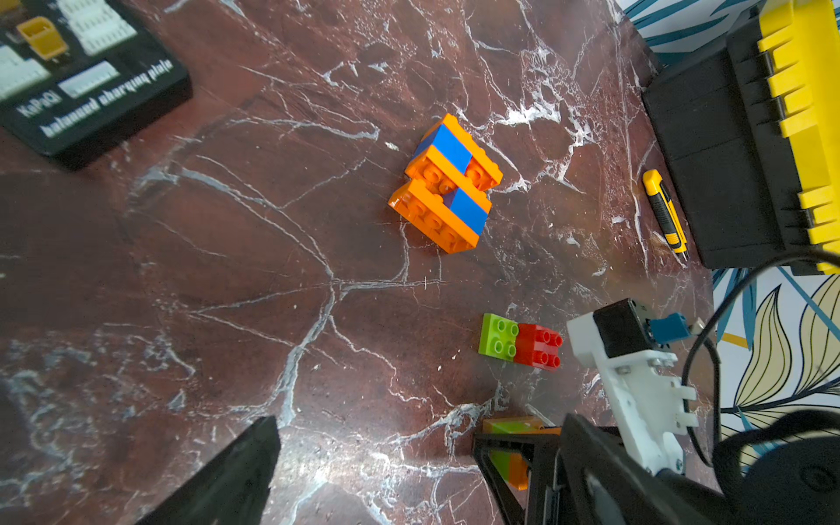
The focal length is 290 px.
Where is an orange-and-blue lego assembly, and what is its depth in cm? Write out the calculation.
Position in the image: (444, 203)
Endpoints: (418, 228), (483, 150)
Size in pixels = √((483 - 418)² + (228 - 150)²) = 102 px
Physical size ≈ 7.5 cm
Depth = focal length · physical size / size in pixels = 290 · 7.5 / 102 = 21.3 cm
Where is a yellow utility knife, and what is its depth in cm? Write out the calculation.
Position in the image: (657, 194)
Endpoints: (648, 171), (681, 254)
Size in pixels = √((681 - 648)² + (254 - 171)²) = 89 px
Physical size ≈ 14.0 cm
Depth = focal length · physical size / size in pixels = 290 · 14.0 / 89 = 45.6 cm
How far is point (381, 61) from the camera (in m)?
0.22
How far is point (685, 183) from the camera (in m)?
0.49
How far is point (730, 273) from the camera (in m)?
0.58
